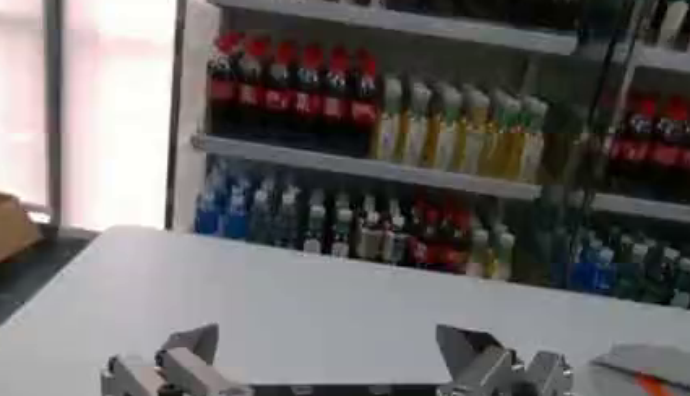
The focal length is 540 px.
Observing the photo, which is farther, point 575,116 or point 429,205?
point 429,205

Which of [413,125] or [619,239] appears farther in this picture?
[619,239]

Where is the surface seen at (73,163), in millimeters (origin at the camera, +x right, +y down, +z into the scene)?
(-1050, -136, 1988)

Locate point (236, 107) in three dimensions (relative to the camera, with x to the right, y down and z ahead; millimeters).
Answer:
(-276, -227, 1336)

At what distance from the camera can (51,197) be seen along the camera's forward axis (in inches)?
78.46

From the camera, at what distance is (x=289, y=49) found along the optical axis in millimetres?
1417

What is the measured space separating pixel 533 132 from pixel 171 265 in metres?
1.07

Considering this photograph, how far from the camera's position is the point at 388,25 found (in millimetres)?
1279

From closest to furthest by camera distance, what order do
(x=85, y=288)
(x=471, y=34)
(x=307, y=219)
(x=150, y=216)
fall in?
(x=85, y=288), (x=471, y=34), (x=307, y=219), (x=150, y=216)

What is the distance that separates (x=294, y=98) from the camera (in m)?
1.32

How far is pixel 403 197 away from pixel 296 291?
105.7 cm

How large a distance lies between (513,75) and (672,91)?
45.8cm

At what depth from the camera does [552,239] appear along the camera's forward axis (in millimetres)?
1329

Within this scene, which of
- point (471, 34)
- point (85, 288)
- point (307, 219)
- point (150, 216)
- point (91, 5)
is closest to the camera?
point (85, 288)

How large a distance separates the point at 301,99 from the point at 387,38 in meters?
0.44

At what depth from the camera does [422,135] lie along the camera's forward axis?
1359 mm

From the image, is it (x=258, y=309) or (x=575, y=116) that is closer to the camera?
(x=258, y=309)

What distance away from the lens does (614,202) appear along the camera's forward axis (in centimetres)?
139.2

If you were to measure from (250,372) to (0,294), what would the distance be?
1735mm

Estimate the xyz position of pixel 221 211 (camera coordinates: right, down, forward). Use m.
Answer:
(-0.330, 0.037, 1.404)

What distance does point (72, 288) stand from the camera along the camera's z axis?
0.48 meters

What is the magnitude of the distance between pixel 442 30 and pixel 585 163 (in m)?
0.45

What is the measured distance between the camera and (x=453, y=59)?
5.411ft
